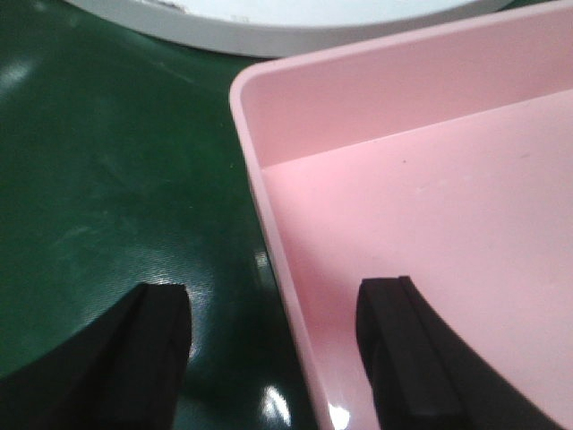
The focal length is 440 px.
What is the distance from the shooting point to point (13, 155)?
0.887 feet

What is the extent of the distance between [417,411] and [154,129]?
0.815ft

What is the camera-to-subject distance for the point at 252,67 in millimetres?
179

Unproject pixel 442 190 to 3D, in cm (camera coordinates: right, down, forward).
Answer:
(10.2, -0.4, 27.1)

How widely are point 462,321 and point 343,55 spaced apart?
0.166 meters

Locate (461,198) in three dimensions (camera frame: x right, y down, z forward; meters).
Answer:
(0.113, 0.001, 0.271)

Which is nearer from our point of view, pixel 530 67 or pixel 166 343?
pixel 166 343

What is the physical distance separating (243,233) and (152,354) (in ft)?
0.581

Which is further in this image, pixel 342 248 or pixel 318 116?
pixel 342 248

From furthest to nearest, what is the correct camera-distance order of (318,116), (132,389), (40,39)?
(40,39), (318,116), (132,389)

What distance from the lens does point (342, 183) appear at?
267mm

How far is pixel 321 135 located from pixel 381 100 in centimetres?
3.7

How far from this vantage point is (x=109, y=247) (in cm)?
25.8

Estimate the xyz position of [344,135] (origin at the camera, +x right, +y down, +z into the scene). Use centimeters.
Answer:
(4.0, -3.5, 25.7)

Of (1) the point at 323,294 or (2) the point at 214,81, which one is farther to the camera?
(2) the point at 214,81

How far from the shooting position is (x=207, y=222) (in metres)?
0.264

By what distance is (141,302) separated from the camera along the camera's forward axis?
0.100 m

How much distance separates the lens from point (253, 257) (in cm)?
25.9

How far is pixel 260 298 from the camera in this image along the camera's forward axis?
0.251 metres

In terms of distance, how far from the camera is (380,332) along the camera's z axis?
0.090 metres

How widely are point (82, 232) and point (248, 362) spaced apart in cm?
12.1

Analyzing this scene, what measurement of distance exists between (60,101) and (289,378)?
0.218 m

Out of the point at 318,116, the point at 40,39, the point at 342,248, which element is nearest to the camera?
the point at 318,116
